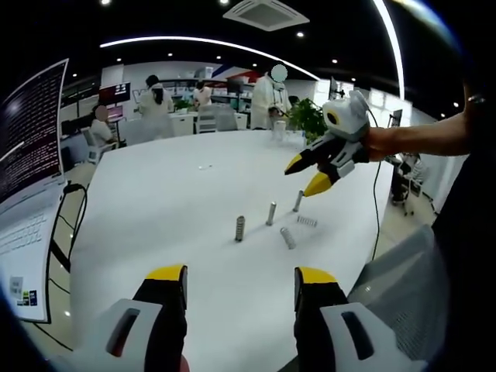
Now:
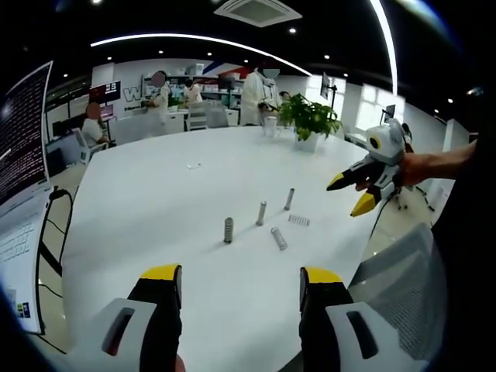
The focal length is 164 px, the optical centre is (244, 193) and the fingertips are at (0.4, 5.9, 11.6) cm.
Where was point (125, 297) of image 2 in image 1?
[130, 297]
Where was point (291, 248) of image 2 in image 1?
[300, 247]
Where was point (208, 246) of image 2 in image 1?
[219, 244]
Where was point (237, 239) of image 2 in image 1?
[247, 237]
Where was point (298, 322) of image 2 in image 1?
[293, 322]
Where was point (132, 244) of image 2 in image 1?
[141, 242]
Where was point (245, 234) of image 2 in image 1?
[255, 233]
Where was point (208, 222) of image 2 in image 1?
[218, 222]
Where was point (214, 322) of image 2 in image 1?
[221, 318]
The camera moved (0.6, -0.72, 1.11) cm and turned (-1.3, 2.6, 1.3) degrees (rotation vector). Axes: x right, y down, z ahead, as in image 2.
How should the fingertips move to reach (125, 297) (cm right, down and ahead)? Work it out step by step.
Match in image 1: (130, 297)
Lens distortion: too large to triangulate
Depth ≈ 16.8 cm
Right of the camera ≈ -18.8 cm
Down from the camera ≈ 16.3 cm
From the fingertips = (right, down, depth) - fingertips = (-18.8, 16.3, 16.8) - (0.4, 5.9, 11.6) = (-19.2, 10.4, 5.2) cm
Between the fingers? no
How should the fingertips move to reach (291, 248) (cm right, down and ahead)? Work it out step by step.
Match in image 1: (300, 247)
Lens distortion: small
Corrected for the turn = (300, 247) rotated by (1.3, -2.6, -1.3) degrees = (293, 241)
Disparity in y = 241 - 248 = -7 px, too small to triangulate
Depth ≈ 30.3 cm
Right of the camera ≈ 9.4 cm
Down from the camera ≈ 10.8 cm
From the fingertips = (right, down, depth) - fingertips = (9.4, 10.8, 30.3) - (0.4, 5.9, 11.6) = (9.0, 4.9, 18.7) cm
Between the fingers? no
